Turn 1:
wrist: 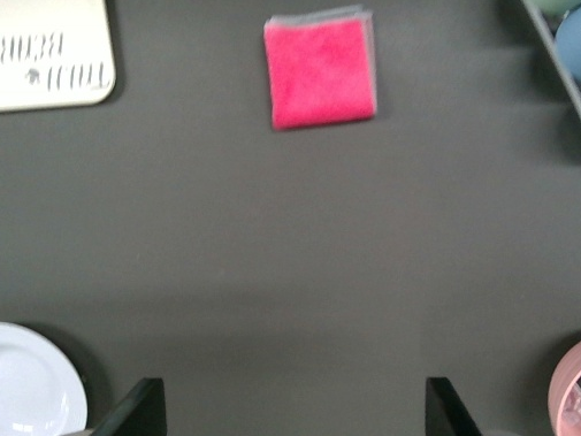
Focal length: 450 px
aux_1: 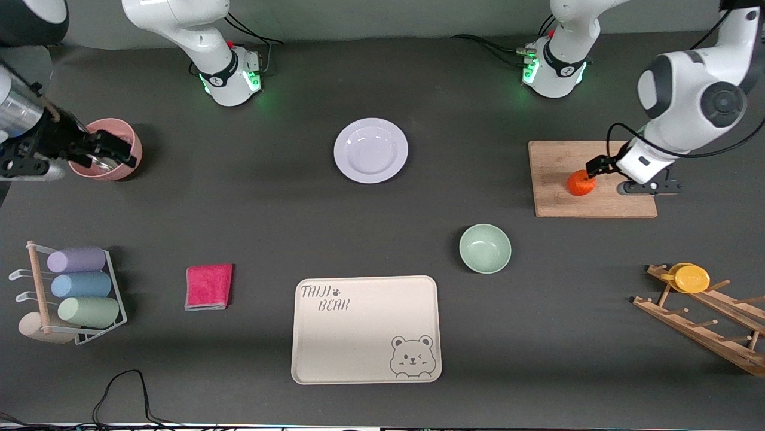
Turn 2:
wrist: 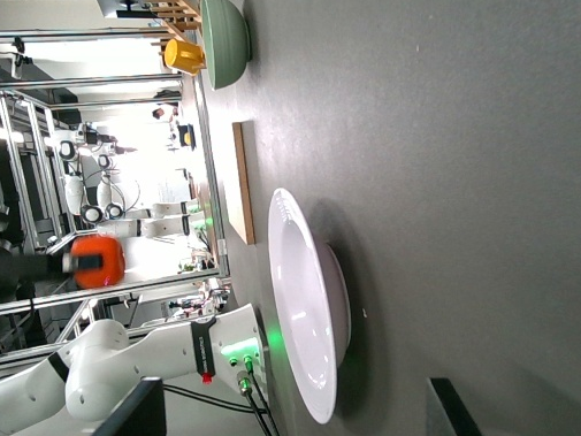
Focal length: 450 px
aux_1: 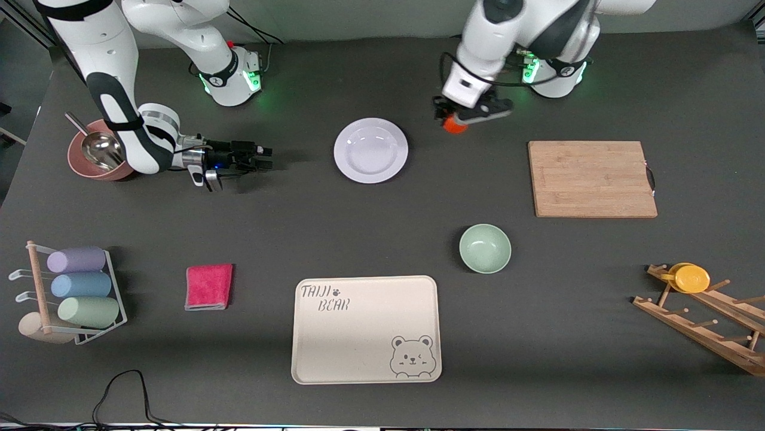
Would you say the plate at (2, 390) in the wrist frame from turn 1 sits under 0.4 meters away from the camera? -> no
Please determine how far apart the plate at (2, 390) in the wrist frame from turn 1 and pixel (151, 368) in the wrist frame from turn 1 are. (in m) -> 0.222 meters
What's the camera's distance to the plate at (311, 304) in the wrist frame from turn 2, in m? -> 0.461 meters
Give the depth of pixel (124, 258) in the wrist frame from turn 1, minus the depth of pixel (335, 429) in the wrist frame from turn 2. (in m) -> 0.115 meters
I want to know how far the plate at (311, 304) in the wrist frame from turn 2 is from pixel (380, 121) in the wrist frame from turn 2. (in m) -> 0.241 meters
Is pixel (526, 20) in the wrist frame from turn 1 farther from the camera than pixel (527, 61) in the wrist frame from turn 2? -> yes
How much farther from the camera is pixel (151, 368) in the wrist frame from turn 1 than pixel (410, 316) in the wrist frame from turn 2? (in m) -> 0.347 meters
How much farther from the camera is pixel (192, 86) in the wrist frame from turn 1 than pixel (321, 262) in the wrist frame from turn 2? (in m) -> 0.194 meters
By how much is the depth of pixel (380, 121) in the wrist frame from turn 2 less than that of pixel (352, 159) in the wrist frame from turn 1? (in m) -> 0.261 meters
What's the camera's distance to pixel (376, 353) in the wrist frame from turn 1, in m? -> 0.570 meters
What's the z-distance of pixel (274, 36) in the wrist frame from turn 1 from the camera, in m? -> 0.506 meters
